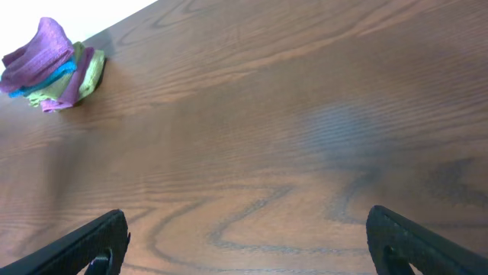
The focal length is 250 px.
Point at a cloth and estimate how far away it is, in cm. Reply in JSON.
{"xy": [31, 63], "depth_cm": 49.4}
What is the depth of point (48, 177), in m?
0.49
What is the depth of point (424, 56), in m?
0.27
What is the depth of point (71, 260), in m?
0.07
